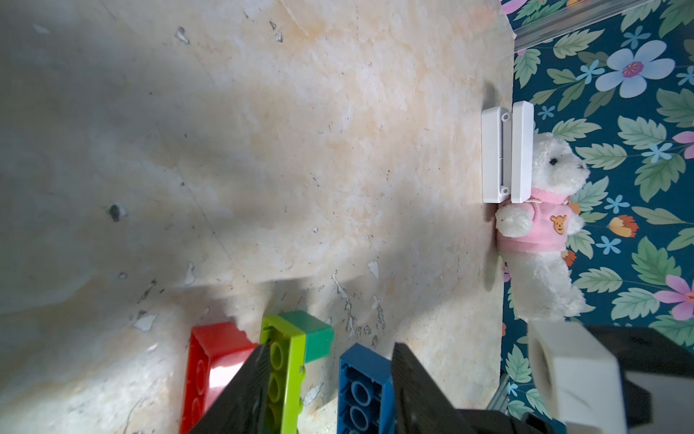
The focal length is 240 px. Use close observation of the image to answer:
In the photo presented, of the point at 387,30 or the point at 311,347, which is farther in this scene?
the point at 387,30

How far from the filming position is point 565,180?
39.1 cm

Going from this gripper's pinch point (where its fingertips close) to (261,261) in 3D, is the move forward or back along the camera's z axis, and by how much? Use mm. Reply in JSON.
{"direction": "forward", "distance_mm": 47}

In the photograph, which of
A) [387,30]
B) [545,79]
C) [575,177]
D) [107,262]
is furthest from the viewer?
[545,79]

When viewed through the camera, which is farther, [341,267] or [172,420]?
[341,267]

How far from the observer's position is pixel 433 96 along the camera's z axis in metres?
0.283

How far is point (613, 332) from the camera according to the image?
87 millimetres

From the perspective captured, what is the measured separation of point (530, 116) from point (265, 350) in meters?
0.489

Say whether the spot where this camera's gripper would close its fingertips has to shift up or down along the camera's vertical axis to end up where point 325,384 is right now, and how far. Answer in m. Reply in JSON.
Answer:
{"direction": "down", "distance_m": 0.065}

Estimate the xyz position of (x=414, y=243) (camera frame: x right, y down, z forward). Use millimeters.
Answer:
(86, 25, 259)

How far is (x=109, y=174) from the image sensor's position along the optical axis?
3.83 inches

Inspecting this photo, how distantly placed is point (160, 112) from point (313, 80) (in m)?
0.095

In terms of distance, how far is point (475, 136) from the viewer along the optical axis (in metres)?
0.384

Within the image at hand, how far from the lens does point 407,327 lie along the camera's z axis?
256 millimetres

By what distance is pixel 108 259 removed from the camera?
98 millimetres

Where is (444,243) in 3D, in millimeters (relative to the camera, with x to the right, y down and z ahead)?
(143, 30, 313)

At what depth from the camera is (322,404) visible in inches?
7.06

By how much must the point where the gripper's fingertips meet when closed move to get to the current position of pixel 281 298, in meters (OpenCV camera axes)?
(-0.033, -0.003, 0.056)

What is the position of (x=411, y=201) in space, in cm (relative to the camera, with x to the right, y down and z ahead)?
(8.1, -1.6, 25.4)

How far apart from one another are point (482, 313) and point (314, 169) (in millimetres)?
430

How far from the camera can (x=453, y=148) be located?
325mm

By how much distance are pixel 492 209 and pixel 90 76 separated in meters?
0.531

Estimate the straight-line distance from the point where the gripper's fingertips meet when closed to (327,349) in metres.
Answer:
0.047

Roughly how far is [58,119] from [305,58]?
0.416 ft

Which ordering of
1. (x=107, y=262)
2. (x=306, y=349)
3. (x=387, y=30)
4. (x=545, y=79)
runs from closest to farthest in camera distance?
(x=107, y=262)
(x=306, y=349)
(x=387, y=30)
(x=545, y=79)

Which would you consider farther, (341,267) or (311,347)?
(341,267)
